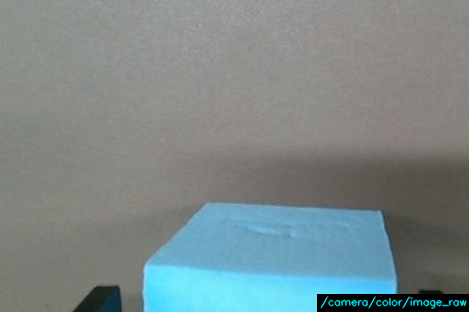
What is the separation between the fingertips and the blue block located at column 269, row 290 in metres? 0.048 meters
